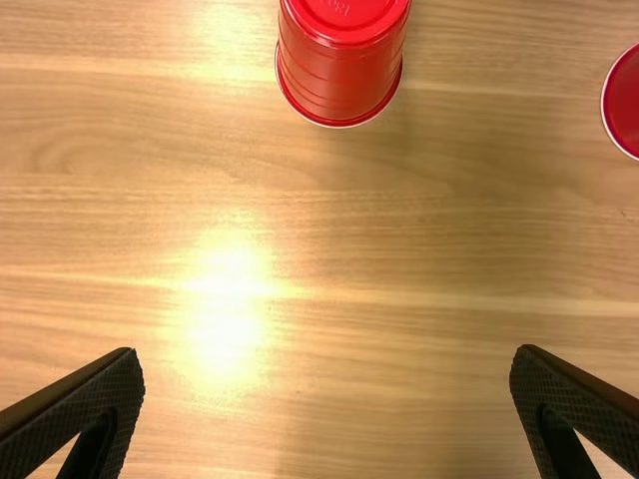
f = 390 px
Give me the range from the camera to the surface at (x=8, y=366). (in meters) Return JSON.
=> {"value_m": 0.311}
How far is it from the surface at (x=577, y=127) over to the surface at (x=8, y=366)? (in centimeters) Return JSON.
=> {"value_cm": 48.6}
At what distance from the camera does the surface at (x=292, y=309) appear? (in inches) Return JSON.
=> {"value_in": 12.1}
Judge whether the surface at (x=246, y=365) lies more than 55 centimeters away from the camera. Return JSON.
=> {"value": false}
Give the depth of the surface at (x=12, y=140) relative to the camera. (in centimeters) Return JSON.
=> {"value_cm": 29.5}
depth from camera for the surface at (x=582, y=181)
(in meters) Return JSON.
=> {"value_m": 0.299}
